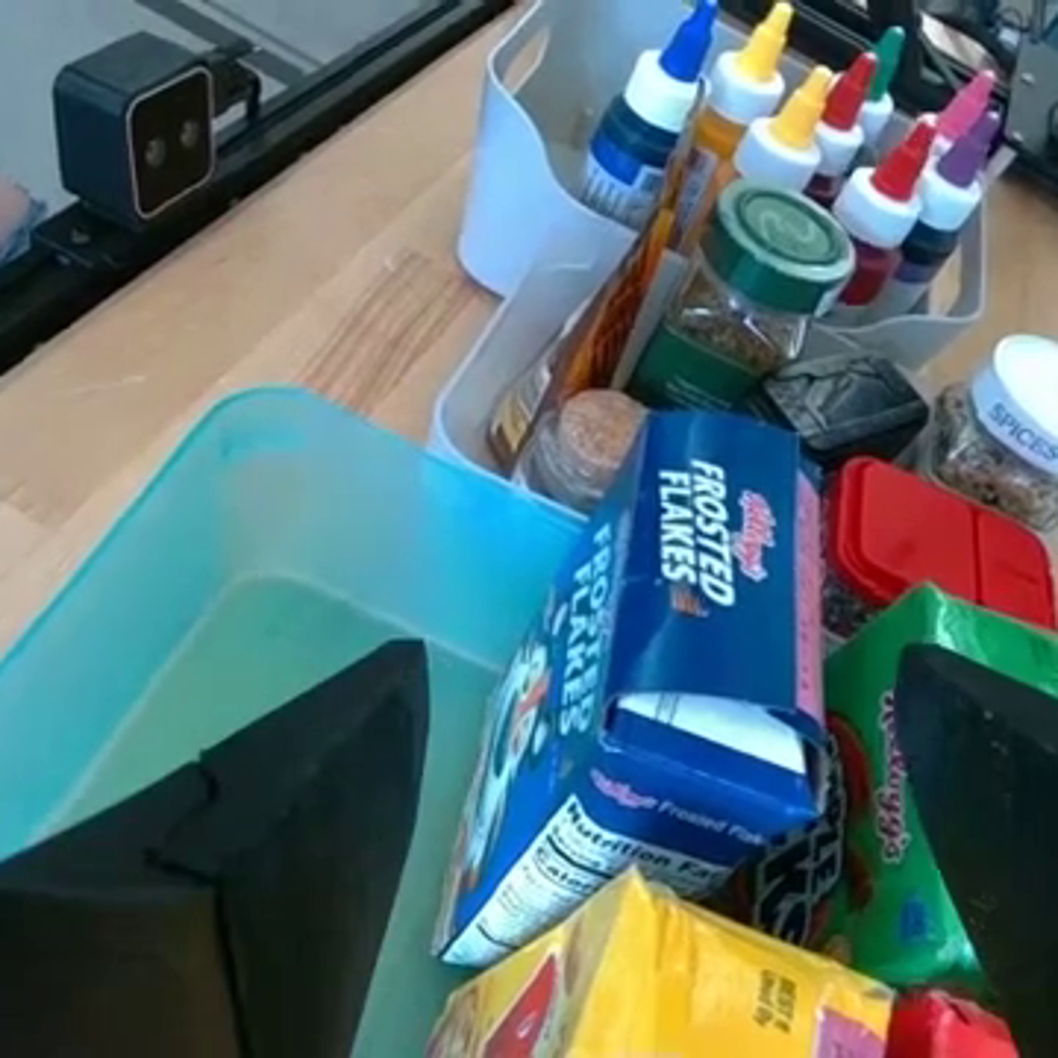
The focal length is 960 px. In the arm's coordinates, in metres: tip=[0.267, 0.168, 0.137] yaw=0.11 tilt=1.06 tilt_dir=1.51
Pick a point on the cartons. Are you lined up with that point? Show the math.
Cartons: at (659, 636)
Where the gripper would land if lowered vertically: (430, 993)
Gap right in the image ≈ 0.010 m
Gap up in the image ≈ 0.025 m
Image right, in the arm's axes = (cos(yaw), sin(yaw)) = (cos(0.11), sin(0.11)) = (0.994, 0.110)
Image up, in the arm's axes = (-sin(yaw), cos(yaw)) = (-0.110, 0.994)
Move = gap right × image right + gap up × image up = 0.010 × (0.994, 0.110) + 0.025 × (-0.110, 0.994) = (0.007, 0.026) m
Goal = tip + move = (0.267, 0.168) + (0.007, 0.026) = (0.274, 0.194) m
Distance to move = √(0.007² + 0.026²) = 0.027 m
Lined up (within 0.02 m)? 0.027 ≥ 0.02, so no
